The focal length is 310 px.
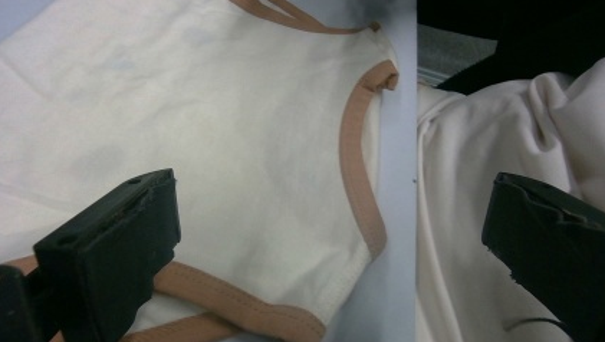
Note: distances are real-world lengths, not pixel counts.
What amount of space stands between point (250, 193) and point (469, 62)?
1465 mm

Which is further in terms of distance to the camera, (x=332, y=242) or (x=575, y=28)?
(x=575, y=28)

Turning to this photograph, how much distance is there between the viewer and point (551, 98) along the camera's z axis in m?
0.208

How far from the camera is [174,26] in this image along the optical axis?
21.7 cm

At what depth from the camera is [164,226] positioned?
0.081 meters

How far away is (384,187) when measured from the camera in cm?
16.8

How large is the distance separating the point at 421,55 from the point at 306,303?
1381 millimetres

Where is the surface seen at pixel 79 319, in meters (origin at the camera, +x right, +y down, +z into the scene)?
(-0.041, 0.027, 0.056)

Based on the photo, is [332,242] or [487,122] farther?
[487,122]

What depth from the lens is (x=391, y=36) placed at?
0.251m

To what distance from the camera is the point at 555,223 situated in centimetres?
6.6

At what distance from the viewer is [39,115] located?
0.521 feet

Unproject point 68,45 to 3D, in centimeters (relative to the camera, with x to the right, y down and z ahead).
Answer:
(-14.5, -7.8, 19.1)

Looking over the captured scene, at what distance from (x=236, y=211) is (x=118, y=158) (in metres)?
0.065

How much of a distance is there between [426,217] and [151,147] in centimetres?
16.1

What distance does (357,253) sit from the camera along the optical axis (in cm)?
14.3

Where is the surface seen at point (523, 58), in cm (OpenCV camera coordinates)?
(19.3, -9.8, 27.0)

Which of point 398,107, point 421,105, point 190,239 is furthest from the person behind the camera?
point 421,105

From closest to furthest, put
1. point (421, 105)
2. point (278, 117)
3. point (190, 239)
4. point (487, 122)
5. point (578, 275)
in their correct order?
point (578, 275), point (190, 239), point (278, 117), point (487, 122), point (421, 105)

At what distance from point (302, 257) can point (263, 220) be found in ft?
0.081

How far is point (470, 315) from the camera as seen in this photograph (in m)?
0.158

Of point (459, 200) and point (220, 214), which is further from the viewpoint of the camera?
point (459, 200)

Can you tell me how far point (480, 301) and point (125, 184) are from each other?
16.9cm
